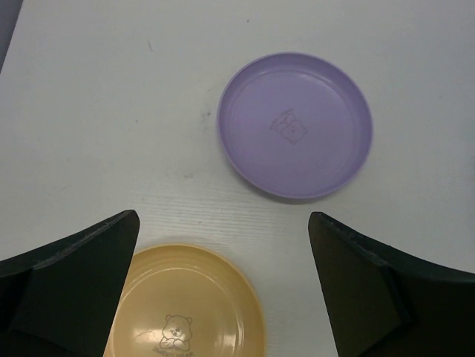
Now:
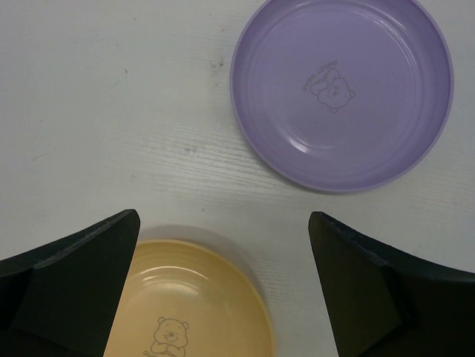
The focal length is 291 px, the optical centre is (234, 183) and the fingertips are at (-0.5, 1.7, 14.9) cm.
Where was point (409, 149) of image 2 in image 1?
[349, 165]
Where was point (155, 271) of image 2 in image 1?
[162, 273]
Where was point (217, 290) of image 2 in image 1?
[216, 286]
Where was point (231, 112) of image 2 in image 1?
[218, 147]
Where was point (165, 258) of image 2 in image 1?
[170, 261]
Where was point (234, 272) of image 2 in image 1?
[229, 268]
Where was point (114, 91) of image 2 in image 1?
[128, 136]
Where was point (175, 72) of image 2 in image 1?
[174, 120]
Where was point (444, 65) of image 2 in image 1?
[365, 109]
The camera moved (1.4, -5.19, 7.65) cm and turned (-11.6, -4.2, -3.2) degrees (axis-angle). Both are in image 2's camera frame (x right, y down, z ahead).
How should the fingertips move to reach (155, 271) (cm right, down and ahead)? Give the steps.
Same point in image 1: (162, 273)
Lens distortion: small
Without the rotation = (162, 273) rotated by (11.6, 4.2, 3.2) degrees = (184, 207)
Disparity in y = 207 - 271 = -64 px
Pixels from centre = 207 - 183 = 24 px
Depth = (focal length * move down - pixels from centre * move ahead) / disparity = (291 * (-5.19) - 24 * 7.65) / (-64) = (-1510.29 - 183.6) / (-64) = -1693.89 / (-64) = 26.5 cm
Right of the camera = (x - centre x) * depth / focal length = (155 - 234) * 26.5 / 291 = -7.2 cm
Down from the camera = (y - centre y) * depth / focal length = (271 - 183) * 26.5 / 291 = 8.0 cm
From the fingertips = (right, down, depth) - fingertips = (-7.2, 8.0, 26.5) - (-0.5, 1.7, 14.9) = (-6.7, 6.3, 11.6) cm
Between the fingers? no
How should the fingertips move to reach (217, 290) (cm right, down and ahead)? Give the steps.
Same point in image 1: (216, 286)
Lens distortion: small
Without the rotation = (216, 286) rotated by (11.6, 4.2, 3.2) degrees = (234, 223)
Disparity in y = 223 - 290 = -67 px
Pixels from centre = 223 - 183 = 40 px
Depth = (focal length * move down - pixels from centre * move ahead) / disparity = (291 * (-5.19) - 40 * 7.65) / (-67) = (-1510.29 - 306) / (-67) = -1816.29 / (-67) = 27.1 cm
Right of the camera = (x - centre x) * depth / focal length = (217 - 234) * 27.1 / 291 = -1.6 cm
Down from the camera = (y - centre y) * depth / focal length = (290 - 183) * 27.1 / 291 = 10.0 cm
From the fingertips = (right, down, depth) - fingertips = (-1.6, 10.0, 27.1) - (-0.5, 1.7, 14.9) = (-1.1, 8.3, 12.2) cm
Between the fingers? no
